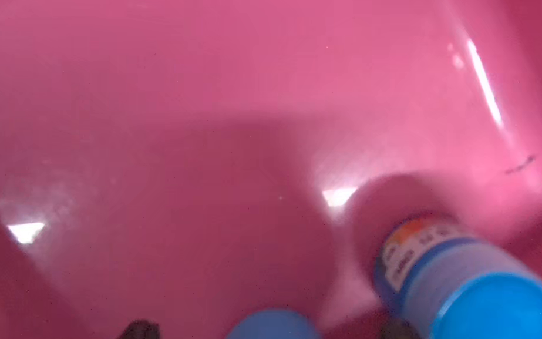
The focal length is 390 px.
> Point 179,42 is how far from point 511,177? Use cm.
10.7 centimetres.
> Point 430,157 is how far from point 195,170? Use cm.
7.0 centimetres.
> Point 310,329 is how far from point 485,37? Use cm.
9.4 centimetres.
> i need the depth for point 485,37
Use cm.
11.2 centimetres.
> Could you estimate how far point 430,157 is from the camera? Use cm.
12.0 centimetres.
> Need depth of point 179,42 from the camera. Use cm.
10.4 centimetres.
> does point 511,177 sit further than 30 centimetres away from the lens
No.
